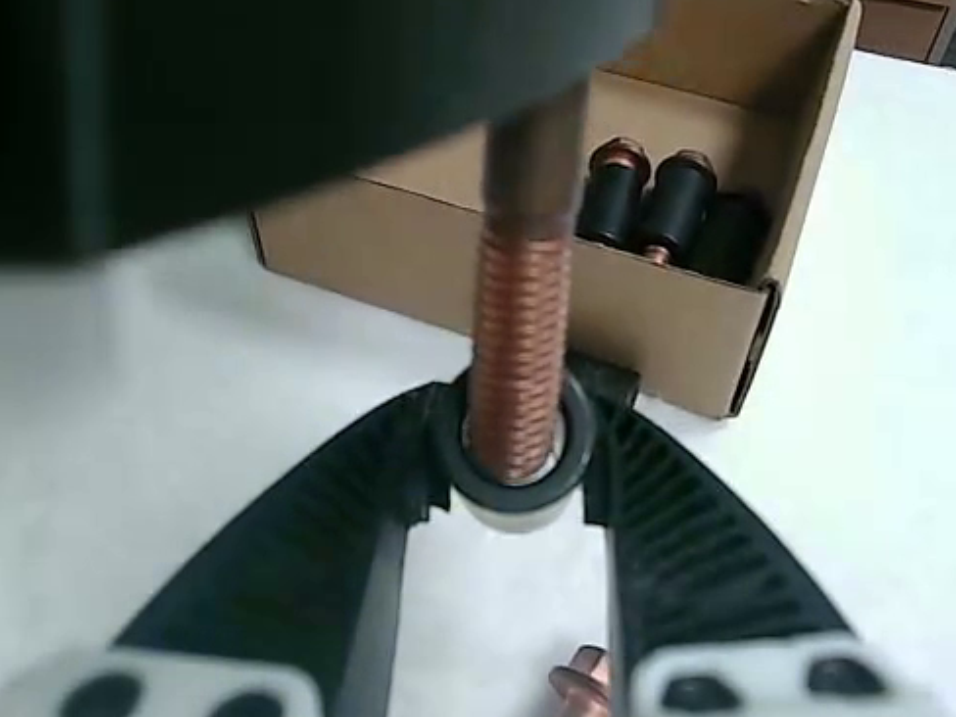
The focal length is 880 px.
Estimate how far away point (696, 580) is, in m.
0.096
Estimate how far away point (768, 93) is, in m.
0.409
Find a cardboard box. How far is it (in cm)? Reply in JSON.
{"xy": [739, 69], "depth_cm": 40.4}
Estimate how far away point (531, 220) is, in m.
0.104
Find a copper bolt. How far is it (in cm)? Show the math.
Location: (539, 230)
Edge pixels: (479, 278), (569, 284)
Size in the image = sqrt((569 - 479)**2 + (284 - 278)**2) = 90 px
Real size ~ 1.1 cm
Depth = focal length * real size / size in the image = 880 * 1.1 / 90 = 10.8 cm
